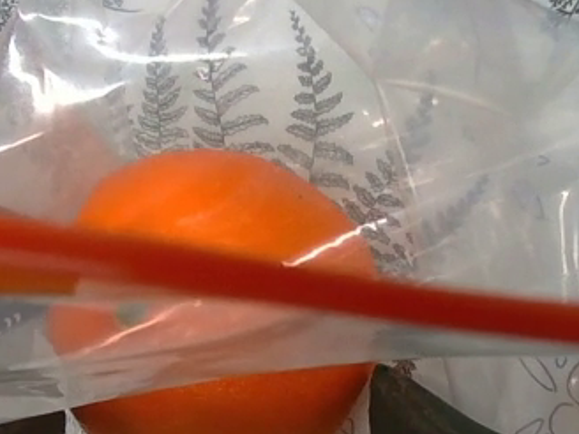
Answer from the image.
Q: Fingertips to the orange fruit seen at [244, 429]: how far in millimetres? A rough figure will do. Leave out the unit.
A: 17
